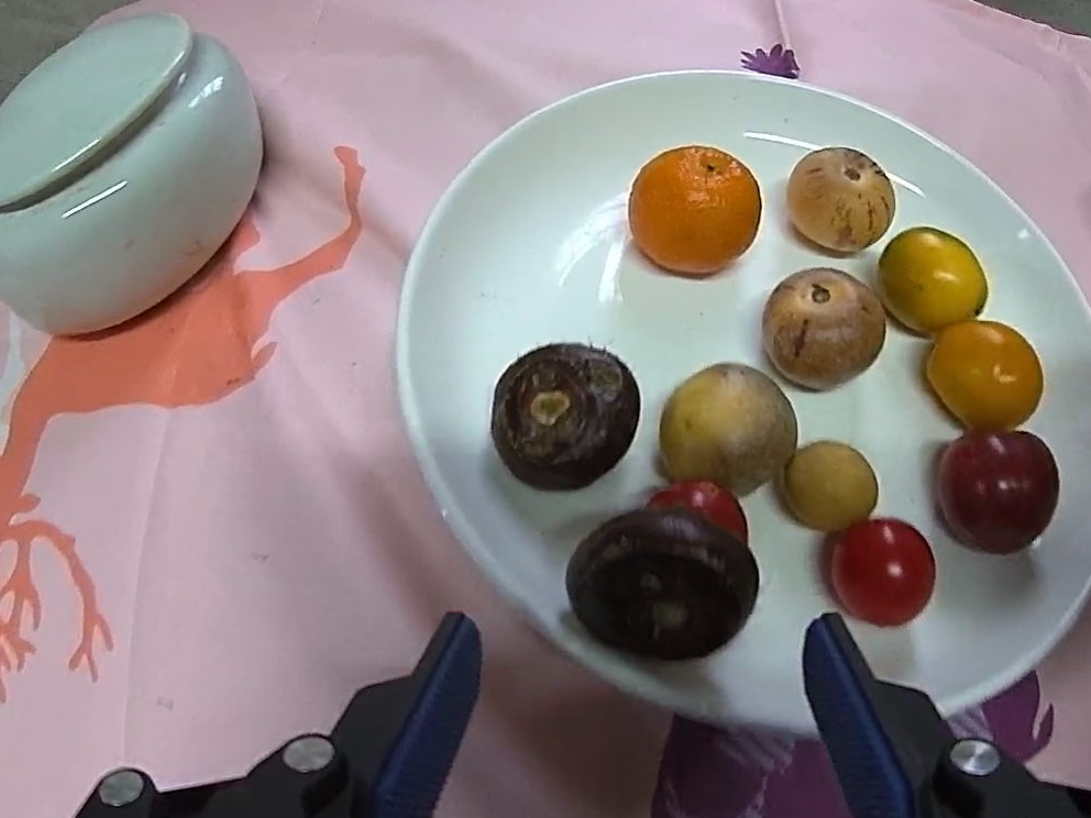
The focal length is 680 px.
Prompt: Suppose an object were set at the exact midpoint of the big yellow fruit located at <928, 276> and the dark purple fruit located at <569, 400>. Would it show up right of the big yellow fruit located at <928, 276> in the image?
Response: no

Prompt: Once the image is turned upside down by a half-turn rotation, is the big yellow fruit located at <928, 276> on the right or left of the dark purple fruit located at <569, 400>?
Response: left

